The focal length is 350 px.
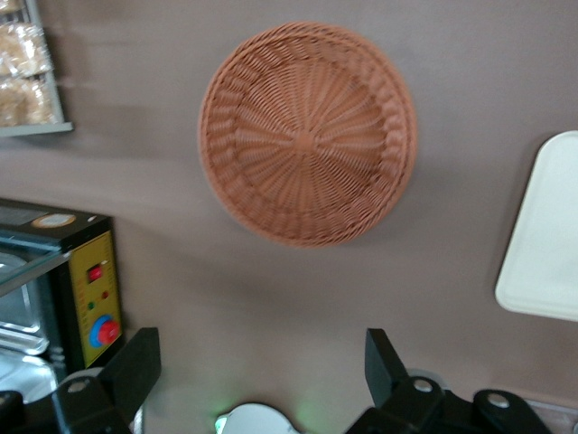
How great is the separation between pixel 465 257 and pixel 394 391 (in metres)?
0.476

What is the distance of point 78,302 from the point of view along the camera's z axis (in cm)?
57.0

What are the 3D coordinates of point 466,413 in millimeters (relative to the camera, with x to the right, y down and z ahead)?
(50, 54, 98)

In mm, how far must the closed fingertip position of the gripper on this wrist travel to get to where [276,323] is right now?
494

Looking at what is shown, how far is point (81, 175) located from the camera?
2.028ft

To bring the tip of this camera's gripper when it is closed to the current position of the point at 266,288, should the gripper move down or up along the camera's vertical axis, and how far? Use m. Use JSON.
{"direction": "down", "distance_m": 0.066}

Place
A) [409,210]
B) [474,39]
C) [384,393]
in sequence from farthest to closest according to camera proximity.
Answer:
1. [409,210]
2. [474,39]
3. [384,393]

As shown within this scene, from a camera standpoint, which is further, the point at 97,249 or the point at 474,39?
the point at 97,249

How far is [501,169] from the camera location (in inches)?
18.61

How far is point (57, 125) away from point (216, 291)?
378 millimetres

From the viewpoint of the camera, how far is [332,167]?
51.4 centimetres

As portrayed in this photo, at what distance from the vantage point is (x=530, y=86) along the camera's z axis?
0.434 m

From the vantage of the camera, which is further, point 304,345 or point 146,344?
point 304,345

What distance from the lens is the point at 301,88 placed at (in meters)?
0.485

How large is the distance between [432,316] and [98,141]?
0.626 metres

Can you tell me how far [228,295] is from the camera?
640 millimetres

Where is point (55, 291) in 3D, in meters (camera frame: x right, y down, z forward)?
(-0.366, 0.108, 0.540)

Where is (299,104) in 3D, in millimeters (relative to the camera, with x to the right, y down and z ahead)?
(11, -165, 492)

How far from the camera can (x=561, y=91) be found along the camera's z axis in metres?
0.430

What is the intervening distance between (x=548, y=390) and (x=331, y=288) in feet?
1.270

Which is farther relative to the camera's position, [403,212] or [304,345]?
[304,345]

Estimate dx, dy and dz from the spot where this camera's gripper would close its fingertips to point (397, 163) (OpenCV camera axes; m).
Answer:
(0.154, -0.131, 0.304)

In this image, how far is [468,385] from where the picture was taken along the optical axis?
59.8 cm

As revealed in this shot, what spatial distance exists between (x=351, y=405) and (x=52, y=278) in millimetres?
564

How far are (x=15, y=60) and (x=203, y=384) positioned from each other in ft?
2.157

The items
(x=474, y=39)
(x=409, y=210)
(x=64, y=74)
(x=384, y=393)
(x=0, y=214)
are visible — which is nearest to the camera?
(x=384, y=393)

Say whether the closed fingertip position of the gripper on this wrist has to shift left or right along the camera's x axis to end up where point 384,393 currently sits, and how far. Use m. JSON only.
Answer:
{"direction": "right", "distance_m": 0.043}
